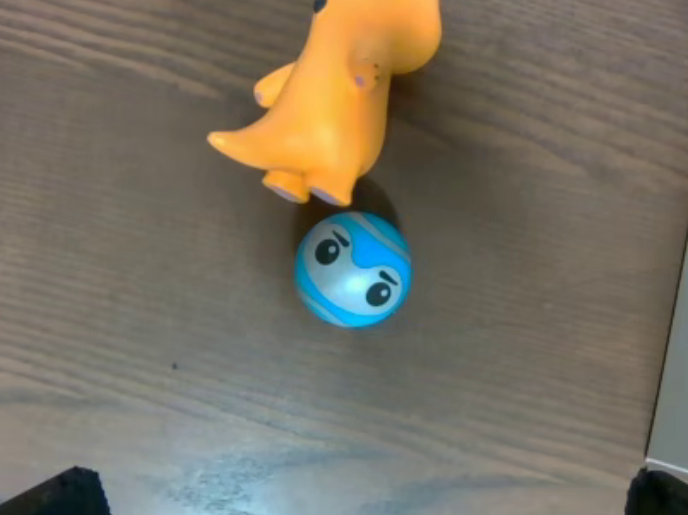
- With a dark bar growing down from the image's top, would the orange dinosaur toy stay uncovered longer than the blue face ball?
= no
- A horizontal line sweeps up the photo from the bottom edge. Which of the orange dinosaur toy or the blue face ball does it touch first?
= the blue face ball
